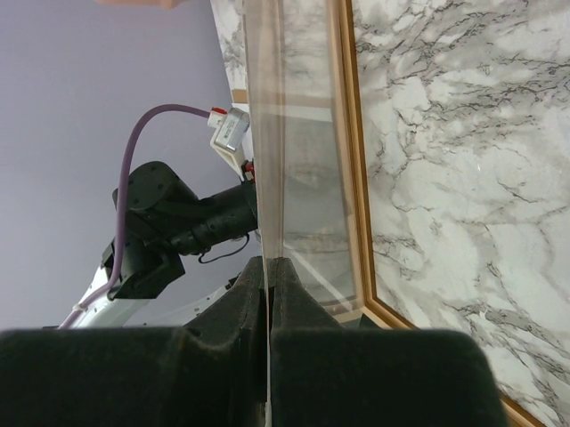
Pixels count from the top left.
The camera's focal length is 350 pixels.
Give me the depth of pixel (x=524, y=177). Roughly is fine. I'd estimate 23 cm.
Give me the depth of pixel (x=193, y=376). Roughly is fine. I'd estimate 4 cm.
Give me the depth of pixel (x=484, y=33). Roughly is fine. I'd estimate 23 cm.
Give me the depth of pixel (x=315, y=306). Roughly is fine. I'd estimate 9 cm.
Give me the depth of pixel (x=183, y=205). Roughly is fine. I'd estimate 36 cm.
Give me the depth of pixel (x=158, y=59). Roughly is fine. I'd estimate 73 cm.
